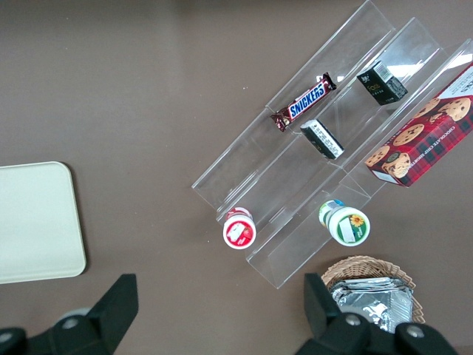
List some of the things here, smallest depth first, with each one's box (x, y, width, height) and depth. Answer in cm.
white green bottle: [319, 200, 51, 46]; 37.5 cm
white red bottle: [223, 207, 33, 42]; 42.7 cm
small black box: [357, 61, 51, 44]; 45.0 cm
chocolate bar: [271, 72, 65, 60]; 52.4 cm
wicker basket: [321, 256, 104, 67]; 62.1 cm

